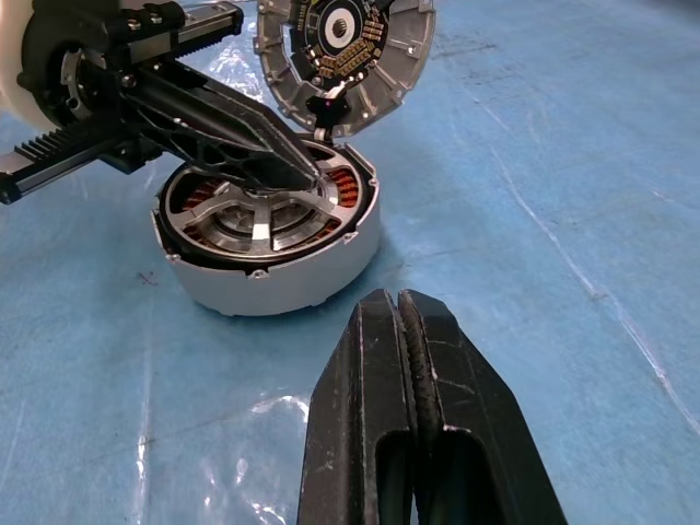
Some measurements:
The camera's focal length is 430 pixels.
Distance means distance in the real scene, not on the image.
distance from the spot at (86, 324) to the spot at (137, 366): 3.6 cm
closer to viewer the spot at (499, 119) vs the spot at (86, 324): the spot at (86, 324)
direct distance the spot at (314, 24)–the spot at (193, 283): 13.1 cm
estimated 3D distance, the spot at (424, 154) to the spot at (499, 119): 6.1 cm
